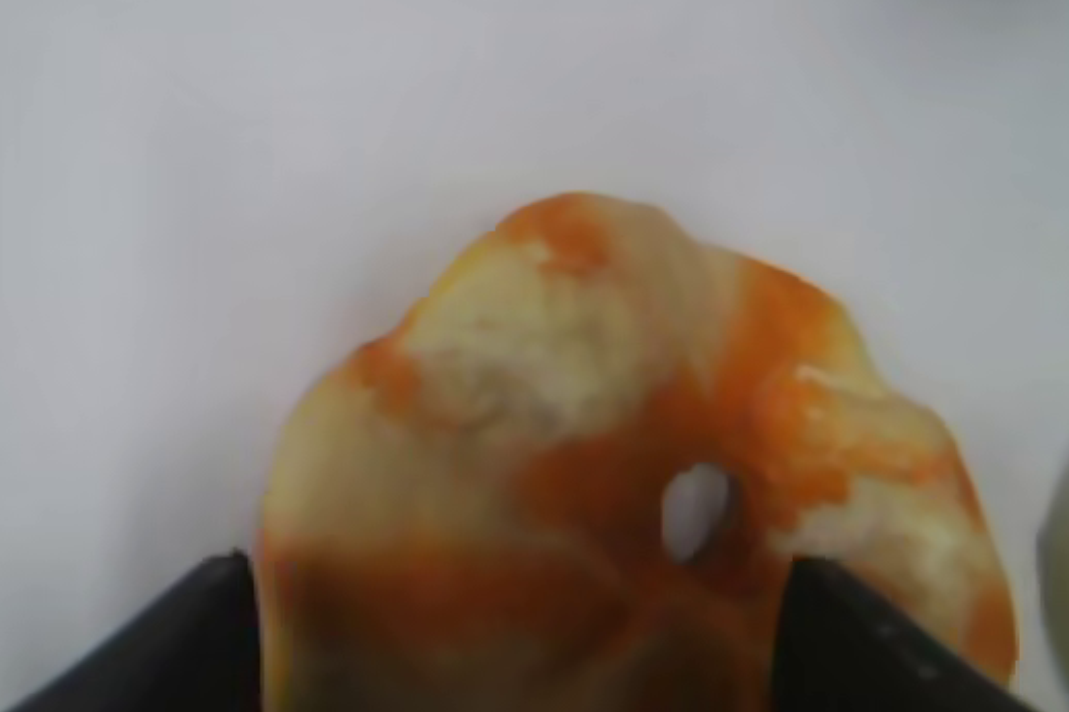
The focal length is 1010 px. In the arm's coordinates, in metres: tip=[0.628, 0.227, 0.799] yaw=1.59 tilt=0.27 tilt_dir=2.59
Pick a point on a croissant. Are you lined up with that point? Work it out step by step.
Croissant: pixel (622, 523)
Going straight down, the gripper lands at: (519, 641)
Offset right in the picture ≈ 0.013 m
Offset up in the picture ≈ 0.013 m
Picture right, in the arm's axes = (cos(yaw), sin(yaw)) = (cos(1.59), sin(1.59)) = (-0.019, 1.000)
Picture up, in the arm's axes = (-sin(yaw), cos(yaw)) = (-1.000, -0.019)
Move = offset right × picture right + offset up × picture up = 0.013 × (-0.019, 1.000) + 0.013 × (-1.000, -0.019) = (-0.013, 0.013) m
New position = tip + move = (0.628, 0.227) + (-0.013, 0.013) = (0.615, 0.240) m
Distance to move = √((-0.013)² + 0.013²) = 0.018 m
Lined up (within 0.02 m)? 0.018 < 0.02, so yes
